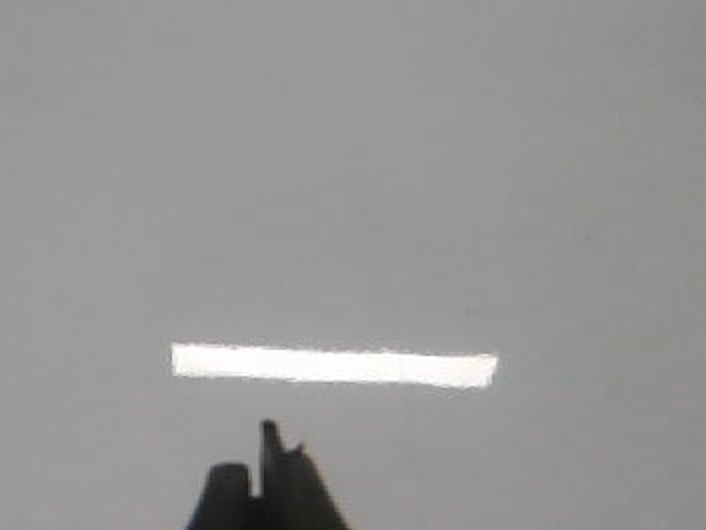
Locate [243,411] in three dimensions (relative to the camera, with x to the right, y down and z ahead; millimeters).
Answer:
(-41, 55, 369)

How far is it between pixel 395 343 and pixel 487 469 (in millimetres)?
57

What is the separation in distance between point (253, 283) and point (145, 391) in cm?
5.8

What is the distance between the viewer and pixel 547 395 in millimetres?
381

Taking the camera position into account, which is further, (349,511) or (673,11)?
(673,11)

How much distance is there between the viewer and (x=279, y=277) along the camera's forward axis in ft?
1.250

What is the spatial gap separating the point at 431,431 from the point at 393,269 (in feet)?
0.207

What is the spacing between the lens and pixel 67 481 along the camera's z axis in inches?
14.05

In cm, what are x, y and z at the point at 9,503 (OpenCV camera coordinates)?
(-12.6, 8.8, 35.3)

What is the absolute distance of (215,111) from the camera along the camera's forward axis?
1.295 ft

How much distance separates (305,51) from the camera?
1.327 feet

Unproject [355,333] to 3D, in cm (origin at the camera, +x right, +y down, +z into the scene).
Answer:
(0.1, 2.6, 37.9)

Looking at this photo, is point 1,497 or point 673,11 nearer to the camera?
point 1,497

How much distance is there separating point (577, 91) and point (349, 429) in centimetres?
16.6

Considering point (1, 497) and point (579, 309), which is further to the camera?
point (579, 309)

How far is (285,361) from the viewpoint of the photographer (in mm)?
374

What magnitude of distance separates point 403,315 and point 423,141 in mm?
72

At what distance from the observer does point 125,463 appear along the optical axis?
1.182 ft

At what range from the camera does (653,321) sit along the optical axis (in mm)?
392

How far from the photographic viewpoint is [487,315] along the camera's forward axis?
1.266 feet

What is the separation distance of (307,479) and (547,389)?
0.288 metres
